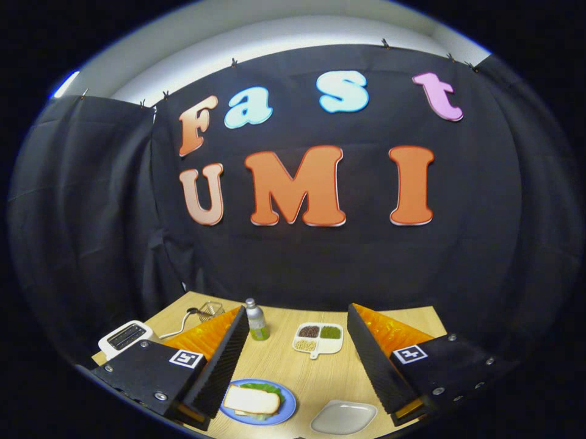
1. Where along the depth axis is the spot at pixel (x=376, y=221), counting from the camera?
About 60.8 cm
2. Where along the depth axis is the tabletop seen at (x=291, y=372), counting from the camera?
About 39.2 cm
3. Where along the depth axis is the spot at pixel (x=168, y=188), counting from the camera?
About 98.2 cm
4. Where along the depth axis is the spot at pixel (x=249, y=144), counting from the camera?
About 70.5 cm
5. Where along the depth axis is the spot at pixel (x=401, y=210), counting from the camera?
About 57.1 cm
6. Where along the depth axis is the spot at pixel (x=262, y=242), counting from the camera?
About 80.2 cm
